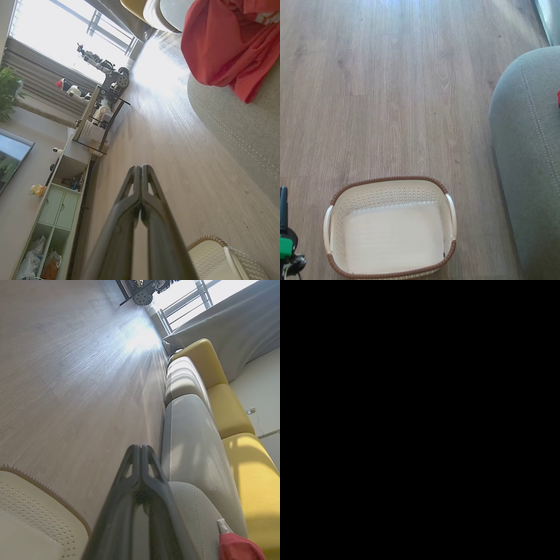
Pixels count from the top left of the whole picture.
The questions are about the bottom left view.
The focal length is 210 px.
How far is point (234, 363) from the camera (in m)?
3.56
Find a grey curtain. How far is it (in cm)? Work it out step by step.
Location: (240, 326)
Edges: (221, 302), (256, 357)
Size in the image = sqrt((256 - 221)**2 + (357 - 302)**2) = 65 px
Real size ~ 111.0 cm
Depth = focal length * real size / size in the image = 210 * 111.0 / 65 = 358.6 cm
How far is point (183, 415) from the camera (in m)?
1.54
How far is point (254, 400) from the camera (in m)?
2.80
